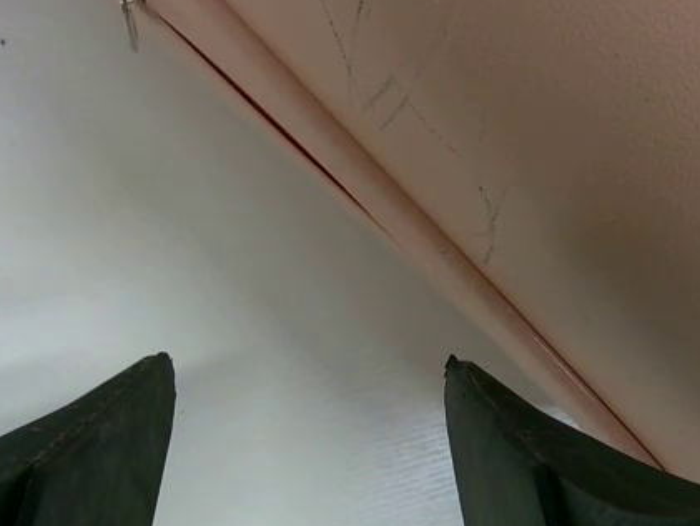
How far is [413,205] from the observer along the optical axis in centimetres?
15.3

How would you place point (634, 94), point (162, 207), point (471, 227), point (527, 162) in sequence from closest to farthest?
point (634, 94) < point (527, 162) < point (471, 227) < point (162, 207)

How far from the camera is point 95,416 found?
104mm

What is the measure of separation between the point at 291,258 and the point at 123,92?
0.096m

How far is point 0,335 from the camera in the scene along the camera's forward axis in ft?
0.824

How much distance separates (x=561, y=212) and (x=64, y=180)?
0.682ft

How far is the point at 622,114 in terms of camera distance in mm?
97

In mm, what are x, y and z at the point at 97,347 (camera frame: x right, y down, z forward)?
(-103, 34, 261)

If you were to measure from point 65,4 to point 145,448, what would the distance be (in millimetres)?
205

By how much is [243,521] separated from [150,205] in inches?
5.52

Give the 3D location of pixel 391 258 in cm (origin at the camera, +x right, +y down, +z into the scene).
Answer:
(1.9, -0.2, 29.5)

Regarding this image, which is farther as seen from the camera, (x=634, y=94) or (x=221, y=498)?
(x=221, y=498)

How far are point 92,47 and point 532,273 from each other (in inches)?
8.18

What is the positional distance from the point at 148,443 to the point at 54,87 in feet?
0.604

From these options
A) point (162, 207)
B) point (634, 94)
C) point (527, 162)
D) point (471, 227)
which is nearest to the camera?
point (634, 94)

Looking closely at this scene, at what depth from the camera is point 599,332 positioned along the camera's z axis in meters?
0.138

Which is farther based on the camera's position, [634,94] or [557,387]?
[557,387]

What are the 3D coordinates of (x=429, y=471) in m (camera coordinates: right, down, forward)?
(0.037, 0.097, 0.299)

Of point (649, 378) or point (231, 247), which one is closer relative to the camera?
point (649, 378)

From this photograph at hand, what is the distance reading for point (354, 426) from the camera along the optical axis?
0.950 ft

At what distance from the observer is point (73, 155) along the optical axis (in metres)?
0.259

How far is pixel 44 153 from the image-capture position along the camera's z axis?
25.7 centimetres

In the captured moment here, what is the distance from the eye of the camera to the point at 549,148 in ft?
0.361
